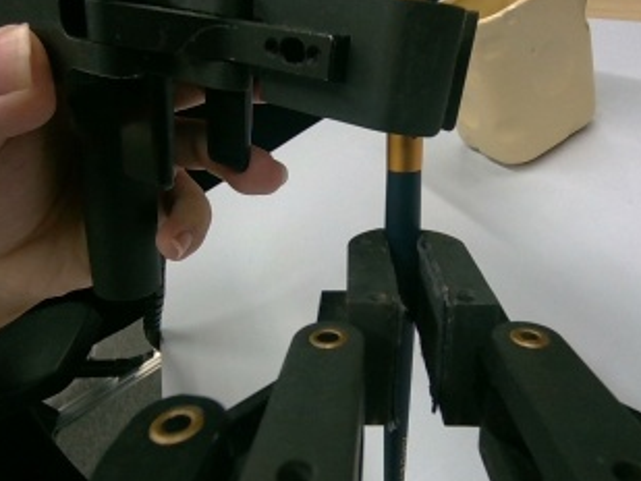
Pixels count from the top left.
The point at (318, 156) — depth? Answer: 47.4 centimetres
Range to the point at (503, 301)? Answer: 23.6 centimetres
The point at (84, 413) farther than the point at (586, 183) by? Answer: 111.8 centimetres
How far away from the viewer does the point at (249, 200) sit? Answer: 47.5 centimetres
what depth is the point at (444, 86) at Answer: 7.5 centimetres
